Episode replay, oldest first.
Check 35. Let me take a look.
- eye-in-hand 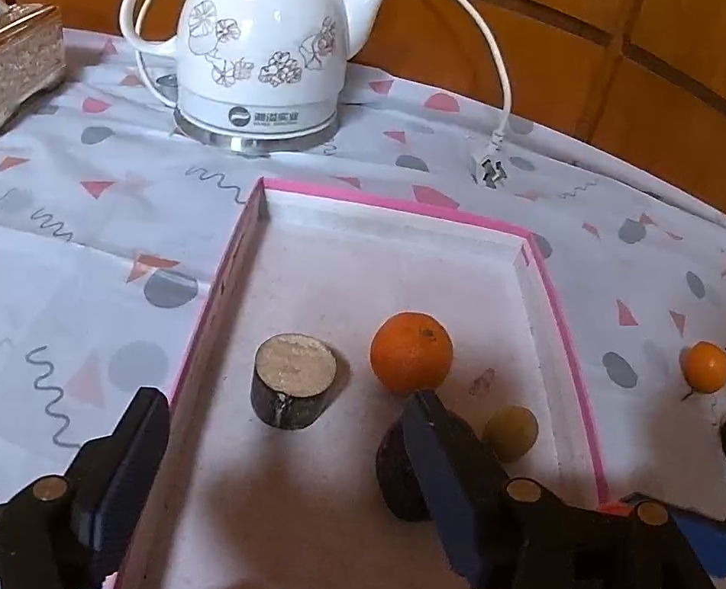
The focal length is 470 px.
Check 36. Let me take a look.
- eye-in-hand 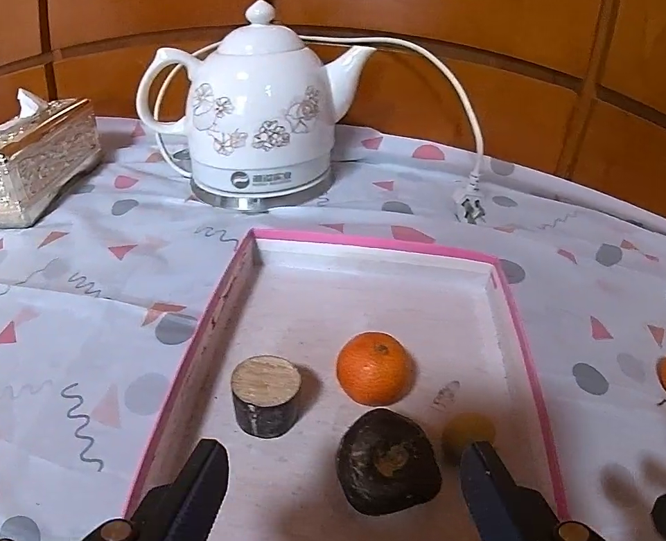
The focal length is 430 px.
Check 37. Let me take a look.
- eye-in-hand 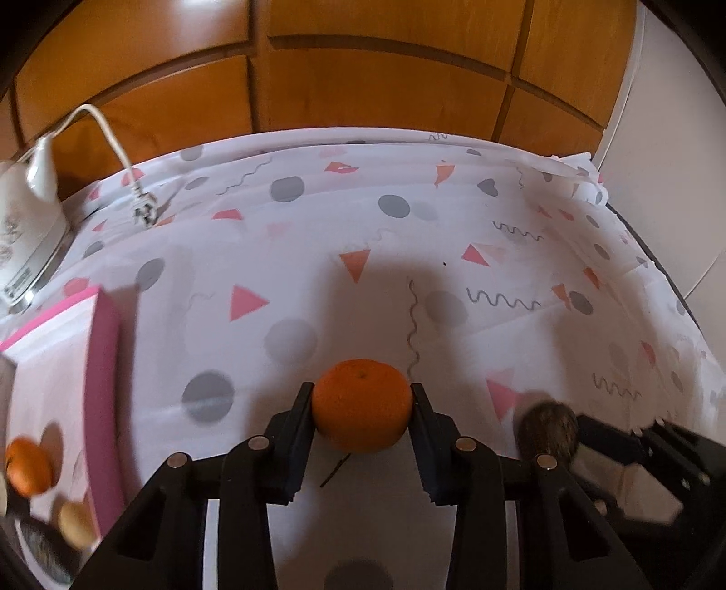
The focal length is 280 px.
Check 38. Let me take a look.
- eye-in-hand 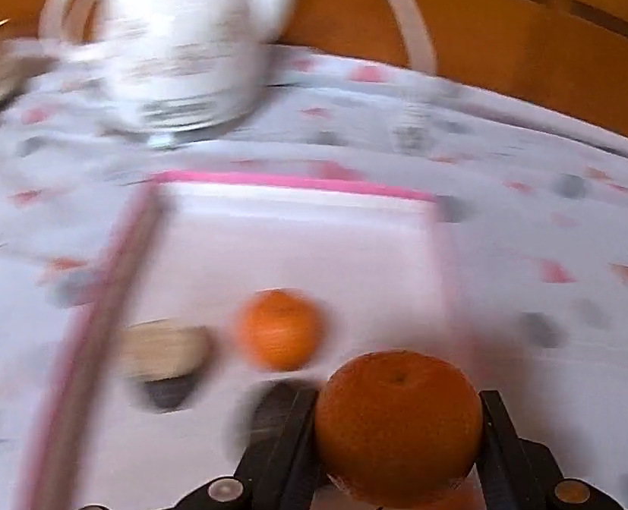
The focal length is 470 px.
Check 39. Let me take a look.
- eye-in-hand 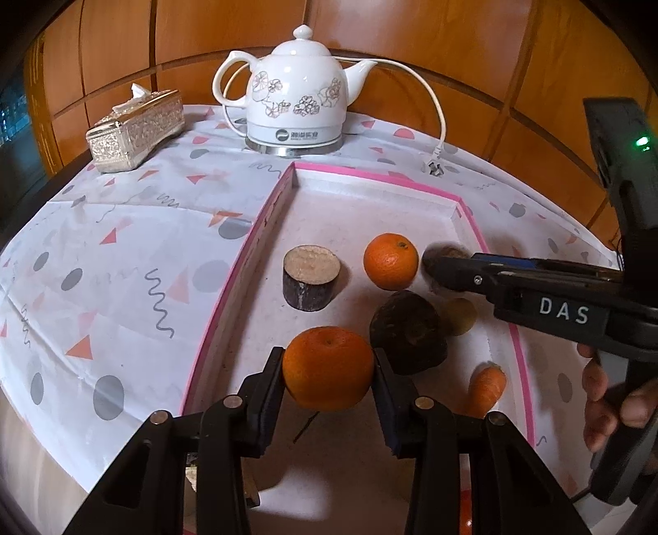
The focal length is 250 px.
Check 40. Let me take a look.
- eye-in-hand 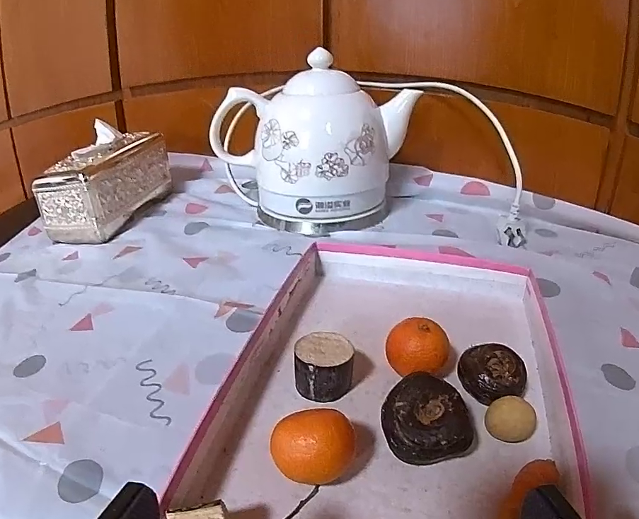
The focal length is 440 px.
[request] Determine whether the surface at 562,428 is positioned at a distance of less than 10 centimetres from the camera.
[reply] No
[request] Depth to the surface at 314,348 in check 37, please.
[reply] 15.2 centimetres
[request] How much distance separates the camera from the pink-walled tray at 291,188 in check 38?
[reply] 30.2 centimetres
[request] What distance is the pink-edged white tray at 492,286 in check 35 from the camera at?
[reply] 29.8 centimetres
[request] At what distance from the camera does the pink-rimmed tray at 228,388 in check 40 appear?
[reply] 22.2 centimetres
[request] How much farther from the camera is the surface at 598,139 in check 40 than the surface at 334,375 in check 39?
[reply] 36.4 centimetres
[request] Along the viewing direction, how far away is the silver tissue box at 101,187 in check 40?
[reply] 47.0 centimetres
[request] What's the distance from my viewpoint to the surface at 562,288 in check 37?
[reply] 21.2 centimetres
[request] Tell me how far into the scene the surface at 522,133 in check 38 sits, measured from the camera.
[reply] 44.8 centimetres
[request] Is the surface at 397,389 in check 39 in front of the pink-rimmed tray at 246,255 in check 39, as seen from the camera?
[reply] Yes
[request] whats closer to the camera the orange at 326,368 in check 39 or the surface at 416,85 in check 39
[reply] The orange at 326,368 in check 39
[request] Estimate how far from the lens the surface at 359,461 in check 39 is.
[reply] 10.8 centimetres
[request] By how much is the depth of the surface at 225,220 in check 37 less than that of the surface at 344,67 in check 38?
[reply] 25.6 centimetres
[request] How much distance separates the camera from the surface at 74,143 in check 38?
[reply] 37.3 centimetres
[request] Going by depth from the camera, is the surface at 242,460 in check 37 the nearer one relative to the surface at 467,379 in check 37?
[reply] Yes
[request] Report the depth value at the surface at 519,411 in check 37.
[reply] 14.0 centimetres
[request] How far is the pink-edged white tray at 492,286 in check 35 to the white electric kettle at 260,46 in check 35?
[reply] 23.4 centimetres
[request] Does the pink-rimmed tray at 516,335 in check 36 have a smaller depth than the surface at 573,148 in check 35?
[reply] Yes
